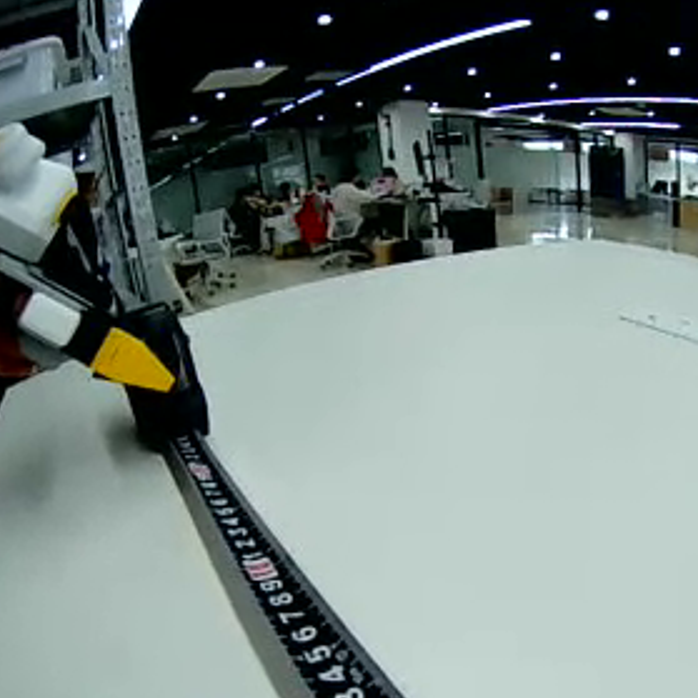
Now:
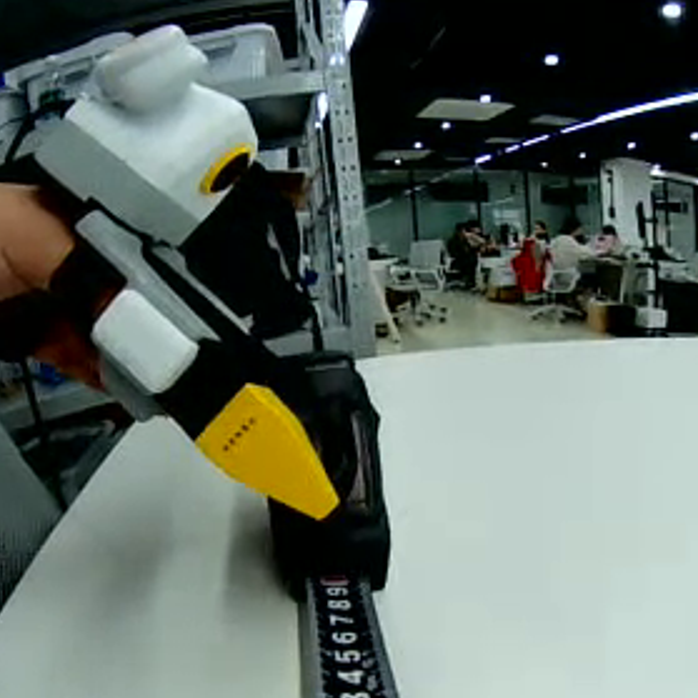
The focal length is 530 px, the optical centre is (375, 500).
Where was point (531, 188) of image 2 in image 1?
[309, 143]
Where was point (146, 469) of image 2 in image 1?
[27, 428]
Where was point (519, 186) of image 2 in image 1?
[296, 143]
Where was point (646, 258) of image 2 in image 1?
[427, 193]
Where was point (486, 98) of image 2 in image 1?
[260, 64]
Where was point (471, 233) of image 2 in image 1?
[252, 197]
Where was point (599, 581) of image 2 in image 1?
[342, 404]
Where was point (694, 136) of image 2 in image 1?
[470, 72]
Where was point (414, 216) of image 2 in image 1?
[194, 189]
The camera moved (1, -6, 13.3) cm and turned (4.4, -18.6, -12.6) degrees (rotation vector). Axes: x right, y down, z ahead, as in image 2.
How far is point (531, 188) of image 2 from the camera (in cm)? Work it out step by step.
In image 1: (309, 143)
Lens distortion: too large to triangulate
Depth by eye: about 535.1 cm
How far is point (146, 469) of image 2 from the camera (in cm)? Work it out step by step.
In image 1: (27, 428)
Lens distortion: too large to triangulate
Depth by eye: about 34.8 cm
